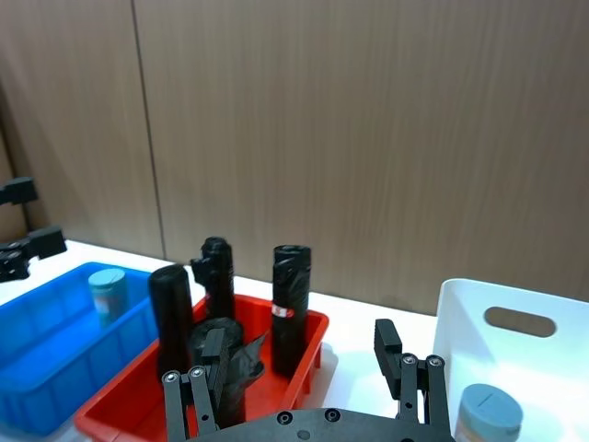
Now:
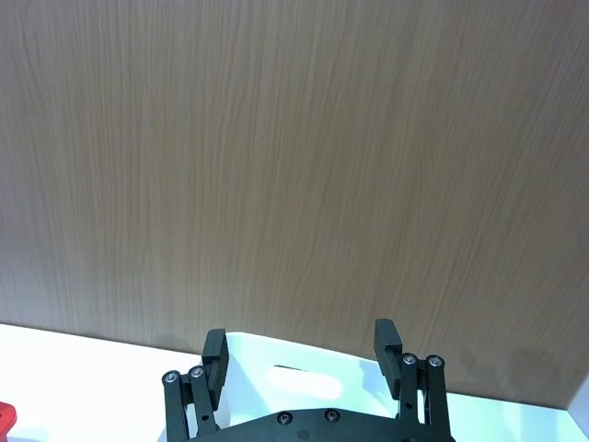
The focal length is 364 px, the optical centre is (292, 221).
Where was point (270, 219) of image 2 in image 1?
[486, 197]
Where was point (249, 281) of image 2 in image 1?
[465, 249]
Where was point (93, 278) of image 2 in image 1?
[339, 250]
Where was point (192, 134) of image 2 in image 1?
[427, 137]
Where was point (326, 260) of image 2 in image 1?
[535, 229]
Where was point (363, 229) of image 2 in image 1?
[571, 201]
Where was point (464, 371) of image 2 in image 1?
out of view
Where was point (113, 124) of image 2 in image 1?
[369, 136]
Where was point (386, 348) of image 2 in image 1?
on the gripper
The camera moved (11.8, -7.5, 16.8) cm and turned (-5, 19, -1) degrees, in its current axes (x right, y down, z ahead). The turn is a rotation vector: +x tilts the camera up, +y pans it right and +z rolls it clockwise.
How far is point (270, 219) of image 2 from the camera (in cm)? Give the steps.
Match in image 1: (486, 197)
Lens distortion: small
With the camera's turn undone = (486, 197) rotated by (5, -19, 1) degrees = (352, 171)
Shift in x = 352 - 270 = 82 px
Pixels from centre = 352 - 292 = 60 px
Depth = (focal length × move right - pixels from centre × move ahead) / shift = (364 × 11.8 - 60 × 16.8) / 82 = (4295.2 - 1008) / 82 = 3287.2 / 82 = 40.1 cm
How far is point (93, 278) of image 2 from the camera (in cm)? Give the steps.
Match in image 1: (339, 250)
Lens distortion: small
With the camera's turn undone = (339, 250) rotated by (5, -19, 1) degrees = (217, 218)
Shift in x = 217 - 93 = 124 px
Pixels from centre = 217 - 292 = -75 px
Depth = (focal length × move right - pixels from centre × move ahead) / shift = (364 × 11.8 - (-75) × 16.8) / 124 = (4295.2 - (-1260)) / 124 = 5555.2 / 124 = 44.8 cm
